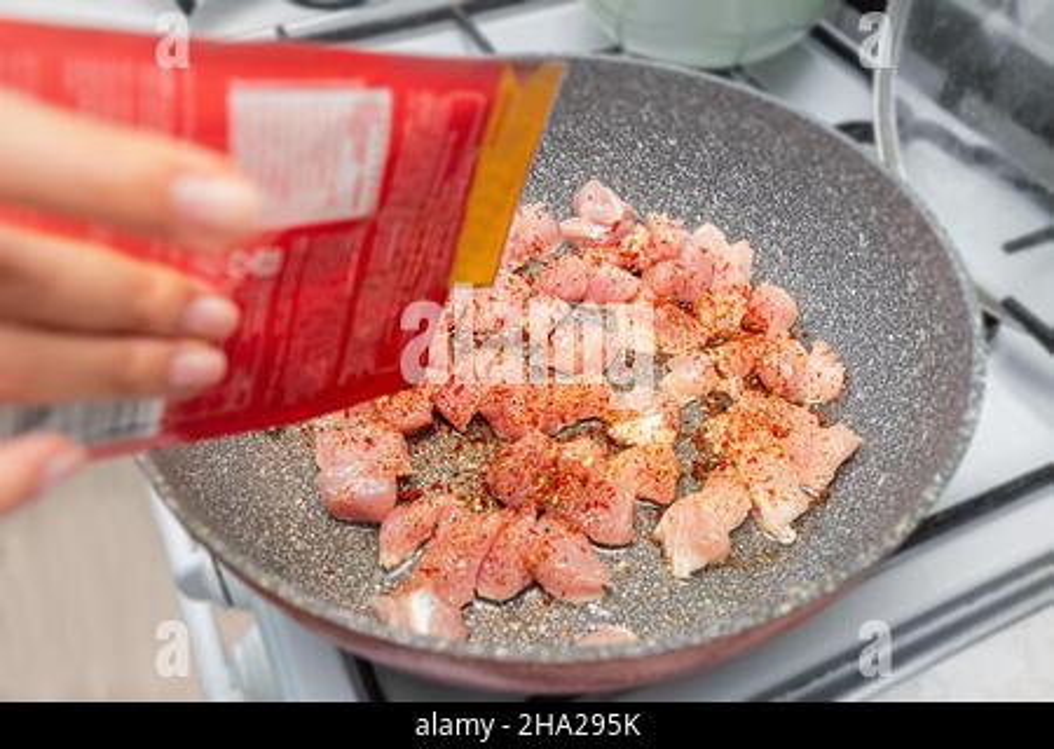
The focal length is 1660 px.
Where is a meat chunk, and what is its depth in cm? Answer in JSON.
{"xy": [778, 457], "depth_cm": 56.5}
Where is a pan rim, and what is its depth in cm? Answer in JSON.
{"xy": [687, 637], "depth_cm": 45.7}
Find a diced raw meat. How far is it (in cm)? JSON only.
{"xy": [591, 495], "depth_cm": 55.3}
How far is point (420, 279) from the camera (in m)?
0.491
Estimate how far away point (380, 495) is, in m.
0.546
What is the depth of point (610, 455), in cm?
57.8
